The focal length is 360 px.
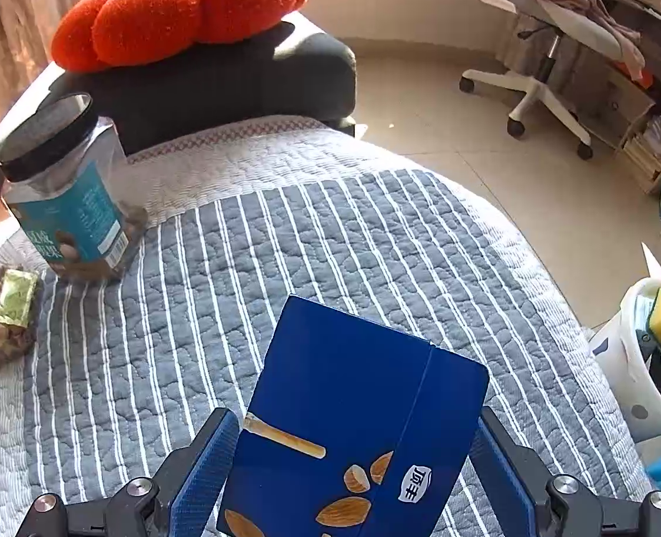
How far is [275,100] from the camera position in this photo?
42.6cm

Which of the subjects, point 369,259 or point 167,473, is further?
point 369,259

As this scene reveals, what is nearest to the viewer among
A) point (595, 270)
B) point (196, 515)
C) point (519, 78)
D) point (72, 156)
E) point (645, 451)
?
point (196, 515)

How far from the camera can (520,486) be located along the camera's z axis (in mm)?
65

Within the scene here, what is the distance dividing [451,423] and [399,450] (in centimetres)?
1.7

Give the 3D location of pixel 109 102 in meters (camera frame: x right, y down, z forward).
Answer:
(-0.264, -0.208, 0.342)

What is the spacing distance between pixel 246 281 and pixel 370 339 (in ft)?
0.686

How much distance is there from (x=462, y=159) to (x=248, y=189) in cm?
73.6

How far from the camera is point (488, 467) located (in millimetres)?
83

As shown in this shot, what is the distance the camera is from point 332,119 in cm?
48.4

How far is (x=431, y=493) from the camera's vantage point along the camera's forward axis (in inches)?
3.46

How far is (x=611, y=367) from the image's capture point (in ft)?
0.870

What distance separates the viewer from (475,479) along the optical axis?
0.669 ft

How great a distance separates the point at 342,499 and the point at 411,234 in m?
0.273

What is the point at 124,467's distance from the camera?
0.194 metres

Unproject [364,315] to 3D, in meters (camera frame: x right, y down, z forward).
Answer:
(0.026, 0.037, 0.278)

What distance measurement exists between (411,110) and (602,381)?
99.2 cm

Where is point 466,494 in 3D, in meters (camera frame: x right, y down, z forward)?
(0.091, 0.151, 0.197)

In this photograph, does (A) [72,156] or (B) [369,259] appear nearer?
(A) [72,156]

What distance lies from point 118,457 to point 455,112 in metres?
1.217

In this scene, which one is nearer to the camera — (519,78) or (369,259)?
(369,259)

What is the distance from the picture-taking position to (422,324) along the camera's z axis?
0.277 meters

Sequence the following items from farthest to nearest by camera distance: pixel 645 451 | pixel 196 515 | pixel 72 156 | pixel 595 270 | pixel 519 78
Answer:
1. pixel 519 78
2. pixel 595 270
3. pixel 645 451
4. pixel 72 156
5. pixel 196 515
